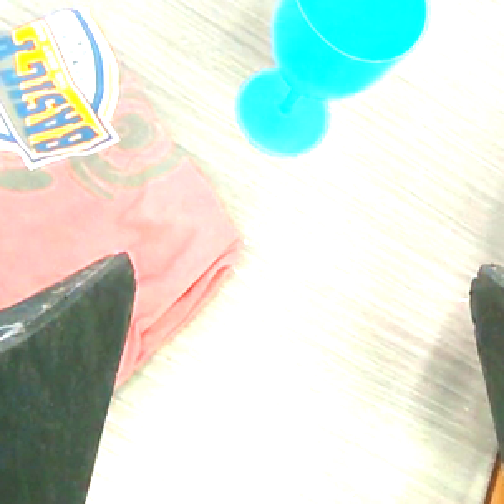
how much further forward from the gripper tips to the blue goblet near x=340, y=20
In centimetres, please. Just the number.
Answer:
26.9
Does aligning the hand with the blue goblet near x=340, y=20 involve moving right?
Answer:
Yes
